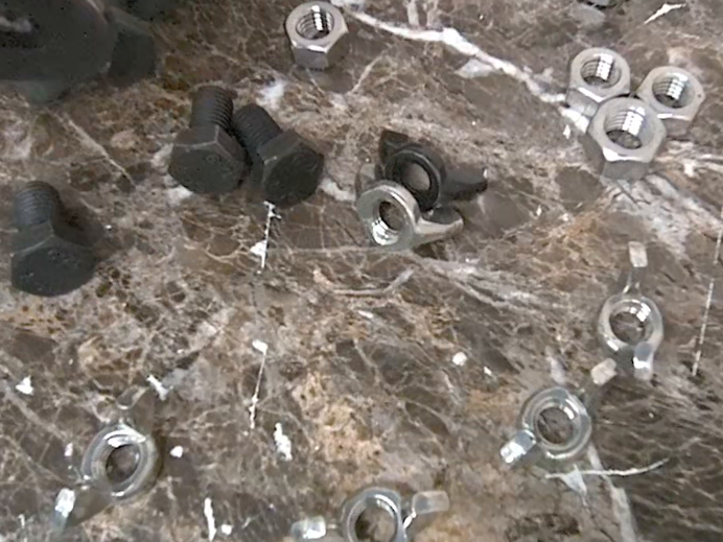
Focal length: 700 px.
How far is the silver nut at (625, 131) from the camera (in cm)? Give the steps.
Real size ~ 2.7 cm
Opposite edges: (603, 175), (642, 100)
Size in the image = sqrt((642 - 603)**2 + (175 - 100)**2) = 85 px
Depth = focal length * real size / size in the image = 700 * 2.7 / 85 = 22.2 cm
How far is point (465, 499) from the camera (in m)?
0.196
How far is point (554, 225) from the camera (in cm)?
23.2
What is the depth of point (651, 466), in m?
0.200
